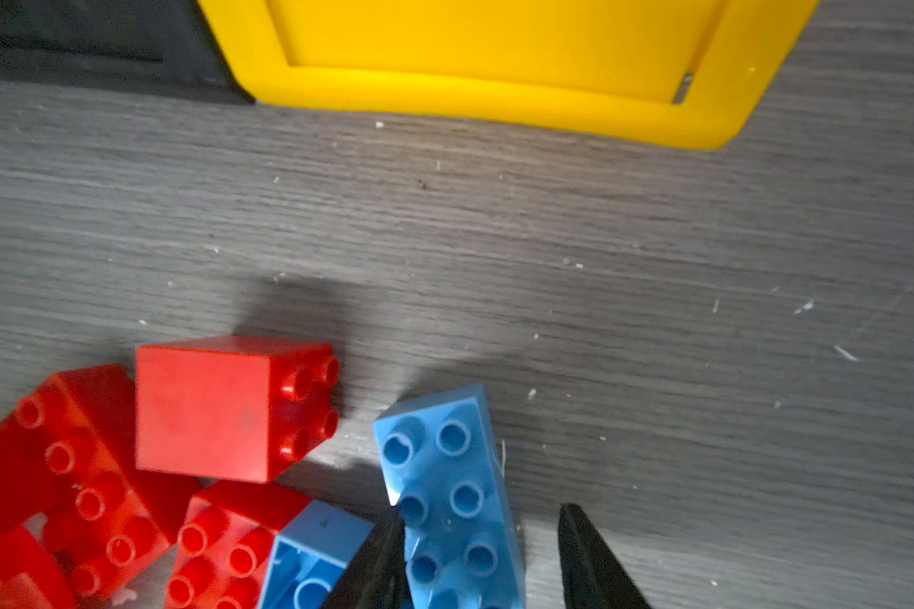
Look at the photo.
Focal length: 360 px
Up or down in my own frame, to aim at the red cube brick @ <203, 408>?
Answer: Up
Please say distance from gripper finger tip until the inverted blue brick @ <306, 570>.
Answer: 0.062 m
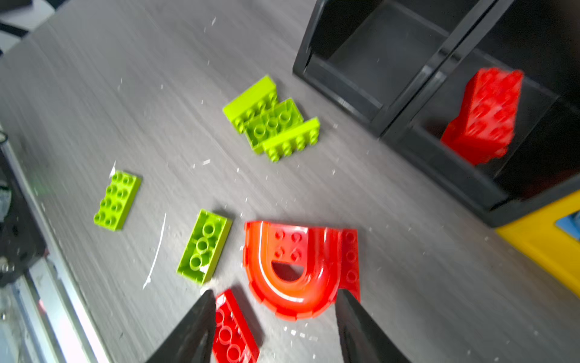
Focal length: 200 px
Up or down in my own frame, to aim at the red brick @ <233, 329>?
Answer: Down
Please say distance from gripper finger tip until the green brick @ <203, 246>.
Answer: 0.149 m
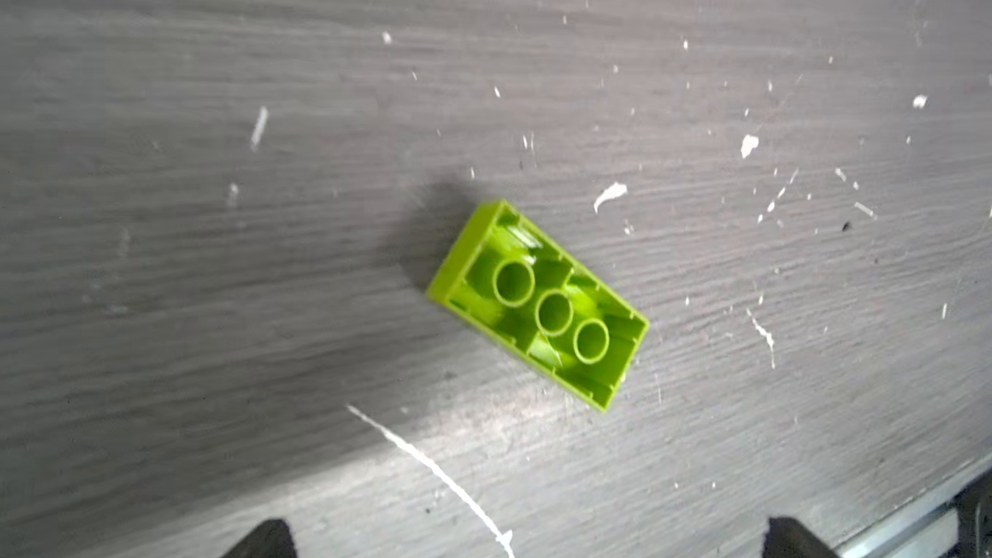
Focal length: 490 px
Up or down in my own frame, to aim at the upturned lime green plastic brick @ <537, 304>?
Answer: Up
